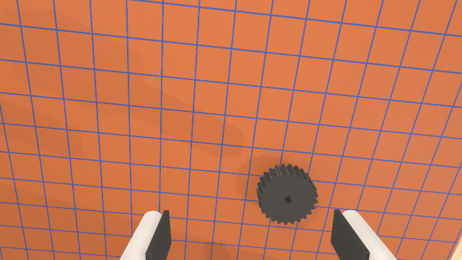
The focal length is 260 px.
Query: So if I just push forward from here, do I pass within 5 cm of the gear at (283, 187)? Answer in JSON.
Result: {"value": true}
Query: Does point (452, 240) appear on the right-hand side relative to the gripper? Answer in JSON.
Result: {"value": true}
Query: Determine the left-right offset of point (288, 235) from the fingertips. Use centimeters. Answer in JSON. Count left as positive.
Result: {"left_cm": -3.2}
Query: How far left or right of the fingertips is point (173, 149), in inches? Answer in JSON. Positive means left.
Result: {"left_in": 1.9}
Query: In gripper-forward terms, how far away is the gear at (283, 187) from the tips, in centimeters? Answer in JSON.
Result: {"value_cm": 3.5}
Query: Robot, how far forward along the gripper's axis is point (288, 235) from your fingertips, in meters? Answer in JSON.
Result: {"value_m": 0.051}
